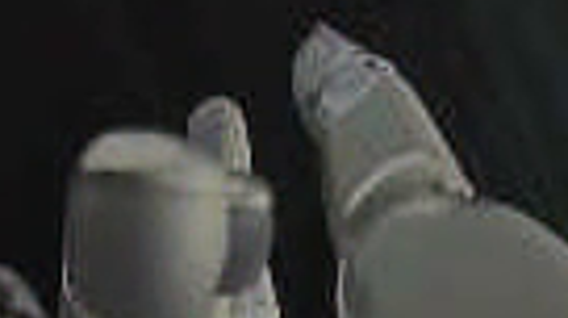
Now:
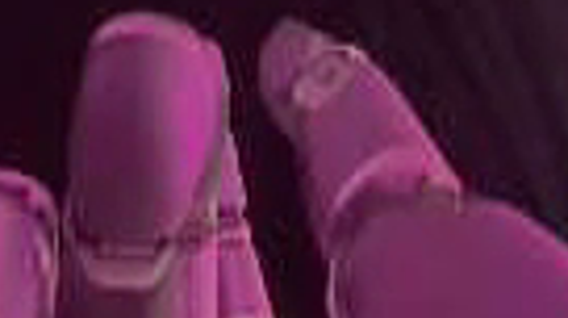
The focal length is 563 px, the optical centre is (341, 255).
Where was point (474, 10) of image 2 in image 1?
[510, 122]
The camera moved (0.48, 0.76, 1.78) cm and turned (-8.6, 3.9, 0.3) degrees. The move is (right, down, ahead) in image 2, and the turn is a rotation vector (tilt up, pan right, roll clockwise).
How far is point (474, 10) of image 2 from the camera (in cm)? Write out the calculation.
Same point in image 1: (510, 122)
Lens distortion: too large to triangulate
Estimated depth: about 108.2 cm
